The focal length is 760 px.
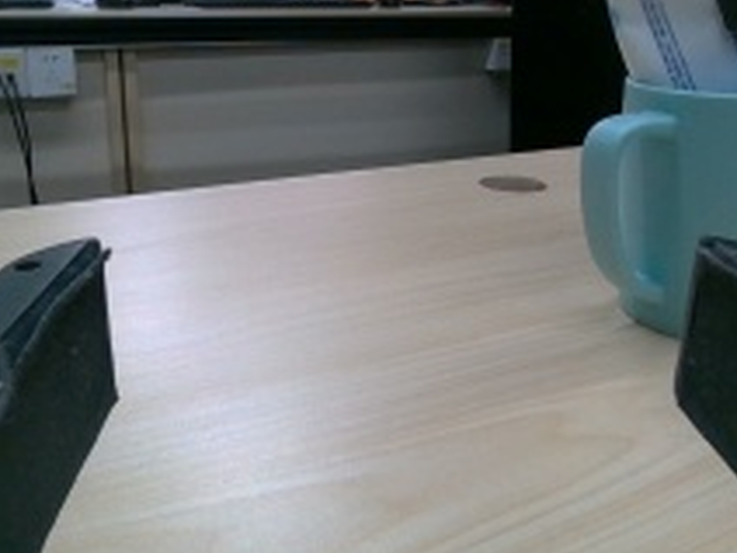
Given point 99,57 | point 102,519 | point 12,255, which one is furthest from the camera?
point 99,57

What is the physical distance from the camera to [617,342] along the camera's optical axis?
314 millimetres

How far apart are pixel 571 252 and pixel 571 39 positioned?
1085 millimetres

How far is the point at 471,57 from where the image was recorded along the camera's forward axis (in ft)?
5.890

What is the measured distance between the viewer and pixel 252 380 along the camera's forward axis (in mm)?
275

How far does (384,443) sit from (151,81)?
1.339 meters

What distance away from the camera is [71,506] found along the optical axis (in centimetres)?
20.5

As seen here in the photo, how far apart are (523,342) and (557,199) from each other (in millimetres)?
231

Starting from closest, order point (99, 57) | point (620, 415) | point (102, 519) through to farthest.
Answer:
point (102, 519)
point (620, 415)
point (99, 57)

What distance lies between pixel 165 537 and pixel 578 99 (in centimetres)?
135.3

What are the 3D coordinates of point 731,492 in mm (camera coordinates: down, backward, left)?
(61, -225, -103)

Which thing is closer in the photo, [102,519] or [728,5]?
[102,519]

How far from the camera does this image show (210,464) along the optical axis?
0.227 metres

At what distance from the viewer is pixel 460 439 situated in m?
0.244

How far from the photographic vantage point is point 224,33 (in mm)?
1097

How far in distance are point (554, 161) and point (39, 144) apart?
1.053 m

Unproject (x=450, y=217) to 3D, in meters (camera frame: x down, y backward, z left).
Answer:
(-0.037, -0.470, -0.050)

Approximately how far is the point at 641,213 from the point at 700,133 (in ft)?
0.123

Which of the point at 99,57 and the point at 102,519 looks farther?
the point at 99,57

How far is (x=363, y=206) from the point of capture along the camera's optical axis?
48.6 cm

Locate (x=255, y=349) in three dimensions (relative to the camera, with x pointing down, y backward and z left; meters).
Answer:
(0.028, -0.296, 0.045)

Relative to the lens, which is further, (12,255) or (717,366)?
(12,255)

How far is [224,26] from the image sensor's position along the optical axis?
1094mm
